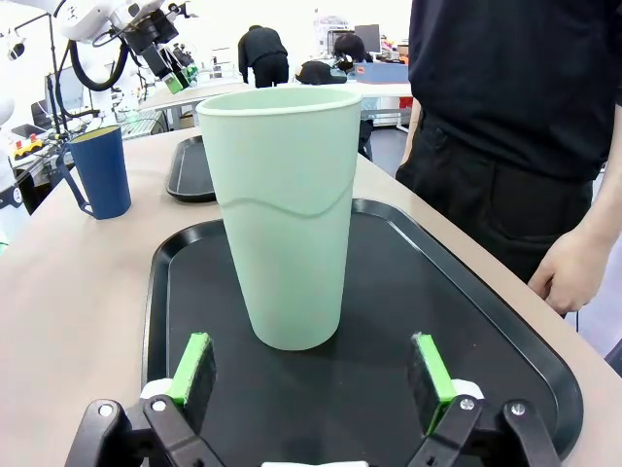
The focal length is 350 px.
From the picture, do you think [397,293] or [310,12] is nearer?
[397,293]

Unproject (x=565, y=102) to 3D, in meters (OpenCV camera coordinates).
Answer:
(0.283, -0.155, 0.297)

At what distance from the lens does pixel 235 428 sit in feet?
0.607

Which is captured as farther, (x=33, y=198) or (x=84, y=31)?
(x=33, y=198)

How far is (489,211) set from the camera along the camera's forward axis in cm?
42.1

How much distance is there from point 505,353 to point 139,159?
28.87 inches

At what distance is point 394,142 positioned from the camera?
3.548 m

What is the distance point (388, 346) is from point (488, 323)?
0.084 meters

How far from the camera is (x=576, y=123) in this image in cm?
30.2

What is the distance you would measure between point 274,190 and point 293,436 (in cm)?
13.8

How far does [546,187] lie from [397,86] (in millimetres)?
1336

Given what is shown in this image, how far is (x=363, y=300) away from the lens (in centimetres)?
28.0

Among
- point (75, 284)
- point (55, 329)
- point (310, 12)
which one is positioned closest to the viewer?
point (55, 329)

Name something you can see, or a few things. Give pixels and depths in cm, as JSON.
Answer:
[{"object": "tumbler", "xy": [287, 214], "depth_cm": 18.0}]

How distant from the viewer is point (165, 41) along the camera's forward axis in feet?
1.780

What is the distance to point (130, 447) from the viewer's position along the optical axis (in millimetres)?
79

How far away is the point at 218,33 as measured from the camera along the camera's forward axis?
380.2cm

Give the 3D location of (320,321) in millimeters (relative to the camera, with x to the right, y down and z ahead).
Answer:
(5, 53, 229)
